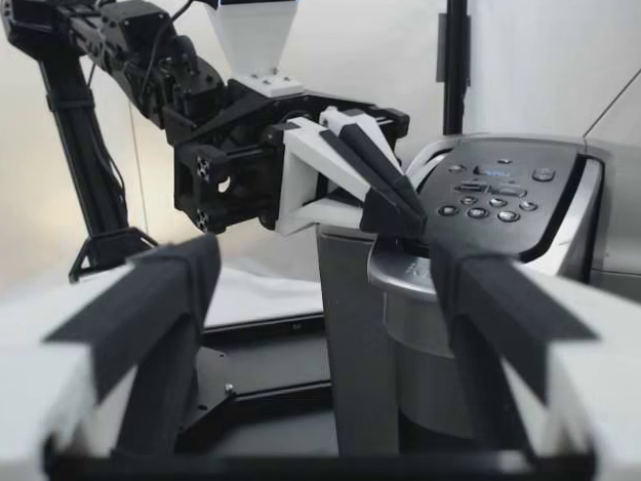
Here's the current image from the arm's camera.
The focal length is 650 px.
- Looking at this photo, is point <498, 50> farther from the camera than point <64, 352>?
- yes
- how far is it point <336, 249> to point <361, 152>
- Around 13.6cm.
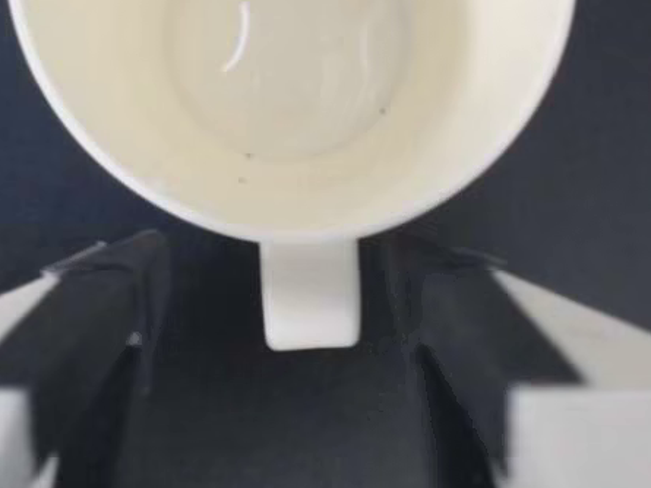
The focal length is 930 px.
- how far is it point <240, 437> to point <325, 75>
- Around 8.9cm.
